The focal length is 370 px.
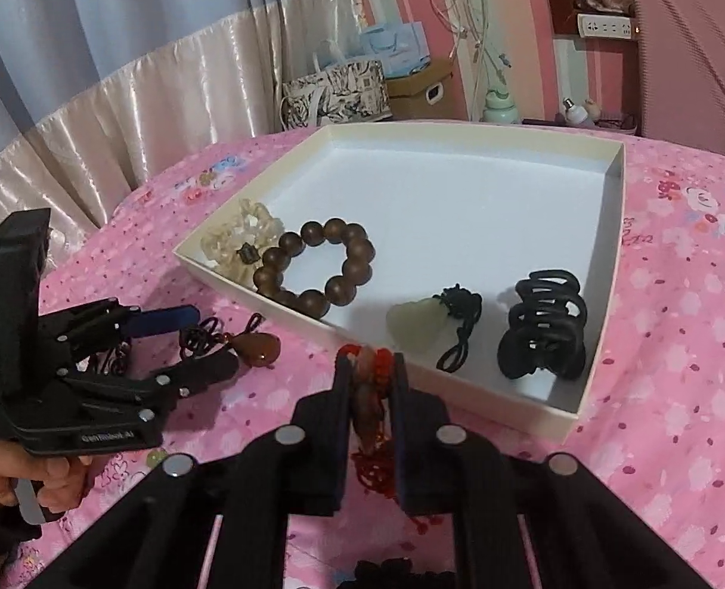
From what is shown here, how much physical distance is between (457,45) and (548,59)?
255mm

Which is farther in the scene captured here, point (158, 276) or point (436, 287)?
point (158, 276)

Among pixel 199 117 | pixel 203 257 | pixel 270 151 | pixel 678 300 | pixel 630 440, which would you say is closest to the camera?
pixel 630 440

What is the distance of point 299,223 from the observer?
32.1 centimetres

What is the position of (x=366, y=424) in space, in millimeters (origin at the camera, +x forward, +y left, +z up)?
(108, -1, -40)

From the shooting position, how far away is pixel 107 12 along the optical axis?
37.3 cm

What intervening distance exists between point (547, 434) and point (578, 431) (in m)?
0.02

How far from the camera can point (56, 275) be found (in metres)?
0.43

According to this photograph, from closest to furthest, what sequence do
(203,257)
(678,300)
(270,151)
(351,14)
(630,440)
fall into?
(630,440) → (678,300) → (203,257) → (270,151) → (351,14)

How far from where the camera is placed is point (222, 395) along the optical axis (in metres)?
0.21

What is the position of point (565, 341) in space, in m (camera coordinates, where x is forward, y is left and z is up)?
(0.133, -0.082, -0.020)

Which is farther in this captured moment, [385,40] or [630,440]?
[385,40]

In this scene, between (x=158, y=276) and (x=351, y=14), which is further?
(x=351, y=14)

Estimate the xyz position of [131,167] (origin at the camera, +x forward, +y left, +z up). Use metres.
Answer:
(0.524, 0.407, 0.215)

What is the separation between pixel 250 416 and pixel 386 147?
290 millimetres

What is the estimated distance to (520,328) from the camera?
148mm

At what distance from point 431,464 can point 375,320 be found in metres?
0.15

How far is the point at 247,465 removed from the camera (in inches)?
2.61

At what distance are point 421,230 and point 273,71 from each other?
2.083 ft

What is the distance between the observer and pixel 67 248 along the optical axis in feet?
1.48

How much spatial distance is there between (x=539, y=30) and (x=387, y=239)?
847 millimetres

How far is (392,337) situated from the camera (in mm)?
204

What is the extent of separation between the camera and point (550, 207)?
0.23 meters
